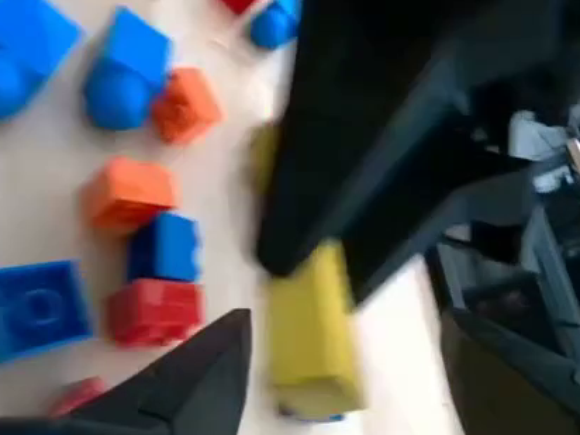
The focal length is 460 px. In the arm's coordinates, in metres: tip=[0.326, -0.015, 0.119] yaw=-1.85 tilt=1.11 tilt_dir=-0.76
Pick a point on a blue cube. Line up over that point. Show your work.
Blue cube: at (34, 317)
Spot straight below the gripper: (108, 412)
Error right in the picture ~ -0.043 m
Error up in the picture ~ 0.023 m
Picture right, in the arm's axes = (cos(yaw), sin(yaw)) = (cos(-1.85), sin(-1.85)) = (-0.276, -0.961)
Picture up, in the arm's axes = (-sin(yaw), cos(yaw)) = (0.961, -0.276)
Move = error right * picture right + error up * picture up = -0.043 * (-0.276, -0.961) + 0.023 * (0.961, -0.276) = (0.034, 0.035) m
Target = tip + move = (0.326, -0.015) + (0.034, 0.035) = (0.360, 0.020) m
Distance to move = sqrt(0.034**2 + 0.035**2) = 0.049 m
Lined up already (within 0.02 m)? 0.049 >= 0.02, so no
